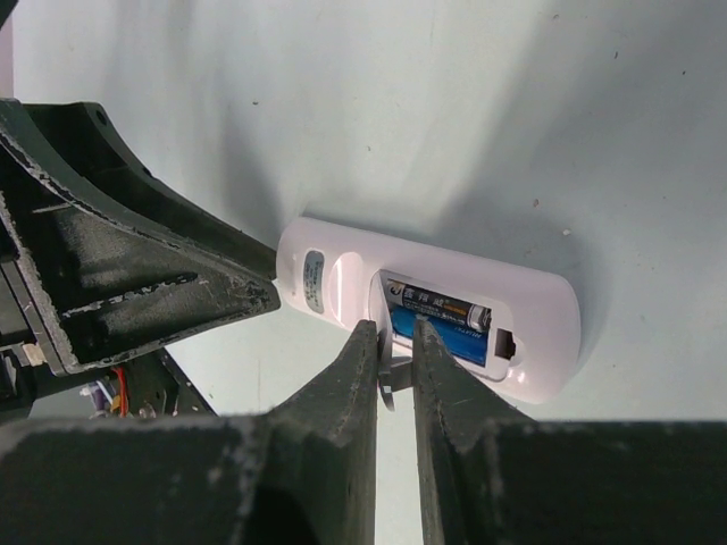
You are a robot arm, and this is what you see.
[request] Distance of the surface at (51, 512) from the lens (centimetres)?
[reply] ~3.2 cm
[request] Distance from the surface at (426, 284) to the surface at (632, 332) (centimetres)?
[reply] ~6.9 cm
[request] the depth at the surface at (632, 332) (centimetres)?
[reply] ~14.6 cm
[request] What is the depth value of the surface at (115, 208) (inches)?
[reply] ~7.5 in
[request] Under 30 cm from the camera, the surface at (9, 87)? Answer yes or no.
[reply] no
